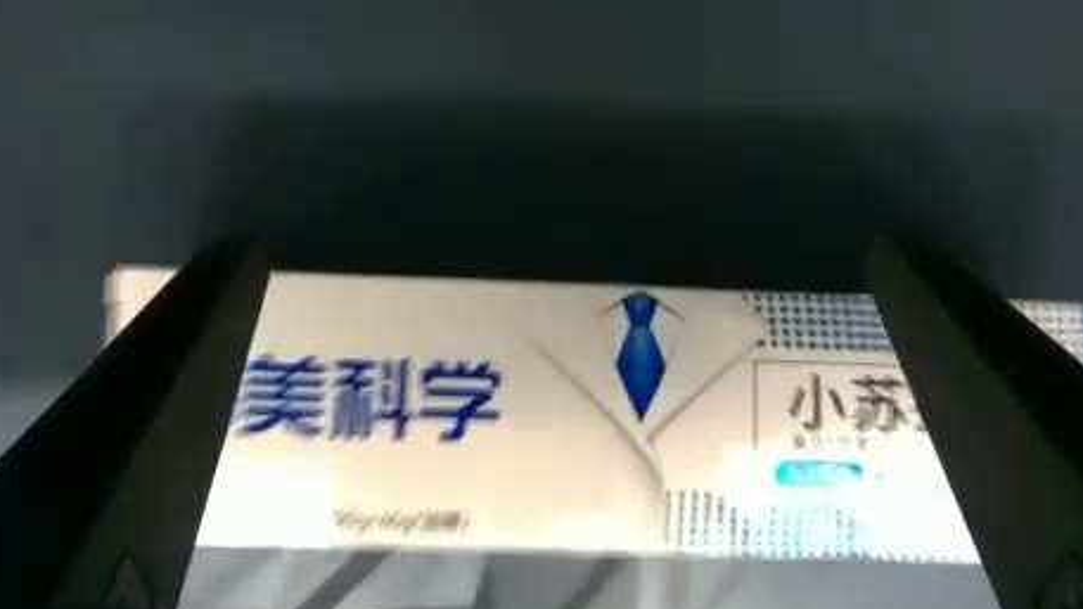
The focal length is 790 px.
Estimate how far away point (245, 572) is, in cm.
19.2
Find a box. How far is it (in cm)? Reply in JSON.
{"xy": [491, 415], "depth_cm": 15.9}
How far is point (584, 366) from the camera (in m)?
0.161
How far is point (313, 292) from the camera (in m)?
0.162
